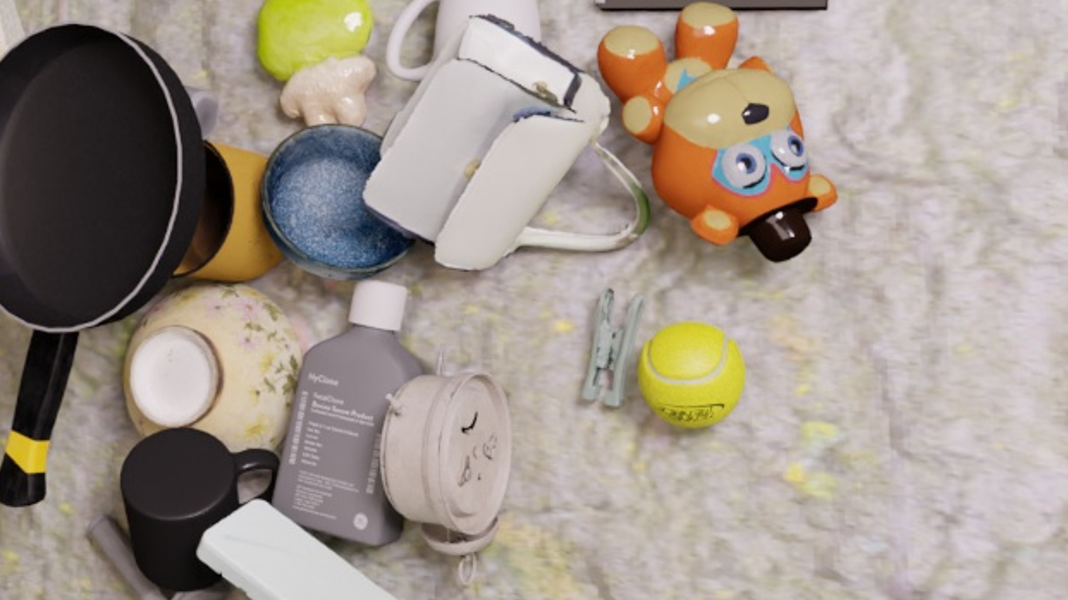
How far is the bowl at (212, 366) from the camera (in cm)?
112.7
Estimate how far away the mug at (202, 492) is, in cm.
109.6
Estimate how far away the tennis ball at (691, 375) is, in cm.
98.3
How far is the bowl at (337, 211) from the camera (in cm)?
108.7
